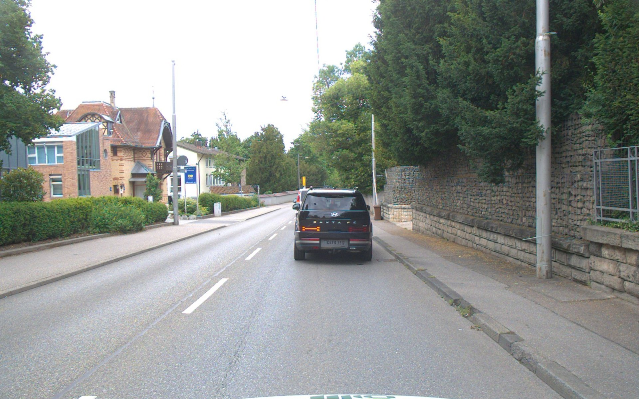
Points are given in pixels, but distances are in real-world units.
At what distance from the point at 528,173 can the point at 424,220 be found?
32.2 ft

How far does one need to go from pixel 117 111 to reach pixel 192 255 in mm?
47814

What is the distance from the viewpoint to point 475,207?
14269 millimetres

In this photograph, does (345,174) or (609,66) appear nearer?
(609,66)

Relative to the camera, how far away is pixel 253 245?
1684 centimetres

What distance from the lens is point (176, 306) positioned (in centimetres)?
743

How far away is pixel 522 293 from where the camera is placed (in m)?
7.80

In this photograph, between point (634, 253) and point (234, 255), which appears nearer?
point (634, 253)

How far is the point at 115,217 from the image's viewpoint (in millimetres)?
22415

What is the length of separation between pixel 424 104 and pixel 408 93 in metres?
0.48

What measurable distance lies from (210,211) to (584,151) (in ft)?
122

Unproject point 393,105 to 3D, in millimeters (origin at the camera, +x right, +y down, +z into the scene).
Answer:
(2157, -2711, 16914)

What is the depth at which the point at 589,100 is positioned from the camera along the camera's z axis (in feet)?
25.7

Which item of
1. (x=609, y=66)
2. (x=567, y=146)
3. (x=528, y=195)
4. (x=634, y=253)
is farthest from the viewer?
(x=528, y=195)

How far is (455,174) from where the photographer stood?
56.5 feet

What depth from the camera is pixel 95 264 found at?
42.1 ft

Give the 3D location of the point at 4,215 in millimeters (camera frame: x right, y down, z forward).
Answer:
(-8860, 504, 14847)

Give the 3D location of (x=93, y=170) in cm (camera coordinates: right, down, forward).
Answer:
(-1939, -206, 4499)

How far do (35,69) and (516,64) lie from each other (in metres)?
13.6

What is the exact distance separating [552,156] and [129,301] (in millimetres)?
7016

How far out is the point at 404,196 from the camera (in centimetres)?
2919

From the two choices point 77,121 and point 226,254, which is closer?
point 226,254

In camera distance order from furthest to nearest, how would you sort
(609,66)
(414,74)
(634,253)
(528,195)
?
(414,74) > (528,195) > (609,66) > (634,253)
